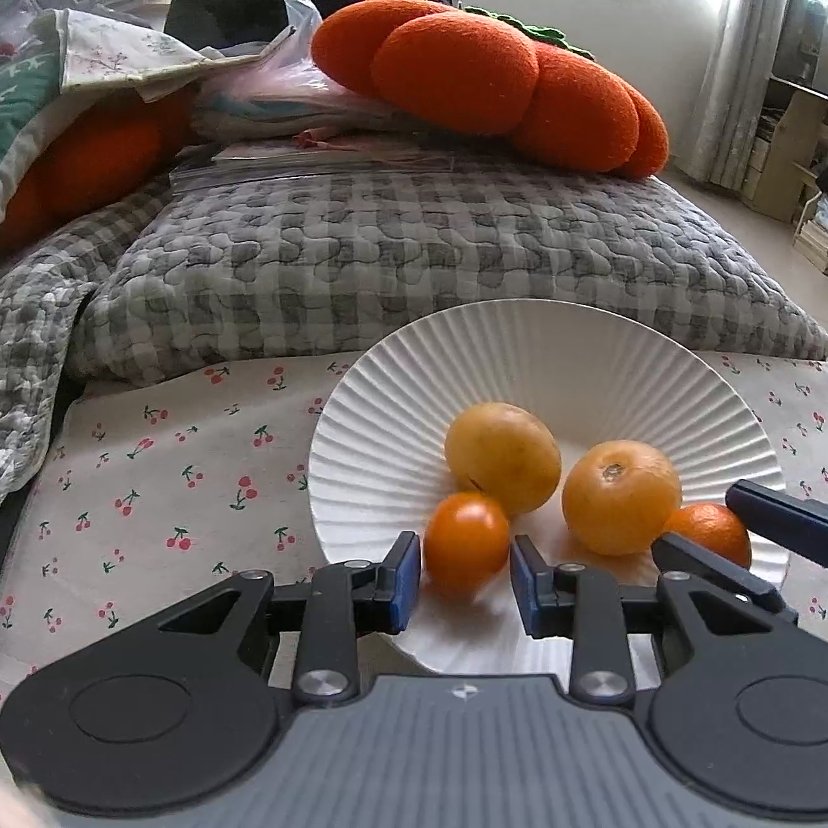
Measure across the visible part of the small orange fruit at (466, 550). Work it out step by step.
Physical size ≈ 3.5 cm
Endpoints: (466, 492), (466, 599)
Size in the image = 599 − 492 = 107 px
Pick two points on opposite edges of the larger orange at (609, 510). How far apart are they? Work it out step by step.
Physical size ≈ 5.1 cm
Endpoints: (579, 547), (659, 450)
Size in the image = √((659 − 579)² + (547 − 450)²) = 126 px
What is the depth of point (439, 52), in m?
0.262
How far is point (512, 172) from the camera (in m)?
0.350
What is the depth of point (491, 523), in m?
0.145
